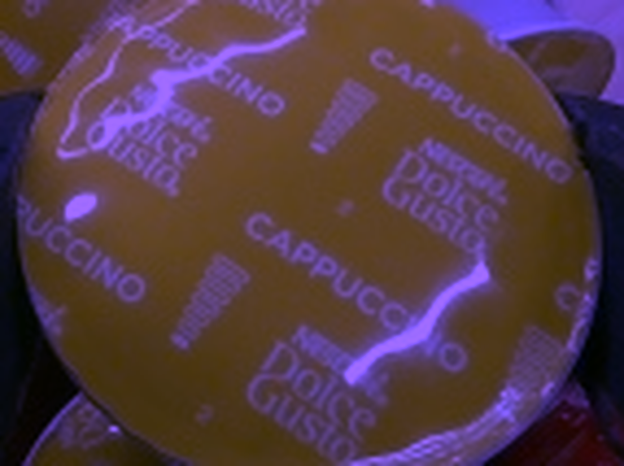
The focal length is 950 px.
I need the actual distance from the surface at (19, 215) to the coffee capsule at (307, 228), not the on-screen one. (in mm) 26 mm
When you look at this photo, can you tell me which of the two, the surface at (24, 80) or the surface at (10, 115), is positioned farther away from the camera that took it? the surface at (24, 80)
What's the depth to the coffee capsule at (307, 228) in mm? 82 mm
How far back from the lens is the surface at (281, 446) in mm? 79 mm
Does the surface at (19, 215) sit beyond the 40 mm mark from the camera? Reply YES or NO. YES
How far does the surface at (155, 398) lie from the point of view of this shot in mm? 79 mm
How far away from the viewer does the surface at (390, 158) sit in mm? 85 mm
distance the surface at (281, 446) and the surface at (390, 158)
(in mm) 26 mm
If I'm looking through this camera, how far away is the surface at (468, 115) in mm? 87 mm
